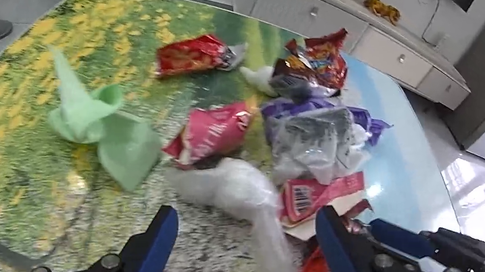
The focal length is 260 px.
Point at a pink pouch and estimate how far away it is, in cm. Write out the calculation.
Location: (215, 131)
Edge pixels: (163, 148), (251, 117)
Size in pixels = √((251 − 163)² + (148 − 117)²) = 93 px
Real size ≈ 6.5 cm
Depth = focal length × real size / size in pixels = 260 × 6.5 / 93 = 18.2 cm
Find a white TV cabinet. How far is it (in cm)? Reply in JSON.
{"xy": [358, 24], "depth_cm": 113.9}
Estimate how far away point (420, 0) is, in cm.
125.1
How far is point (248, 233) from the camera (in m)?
0.17
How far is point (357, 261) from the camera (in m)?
0.08
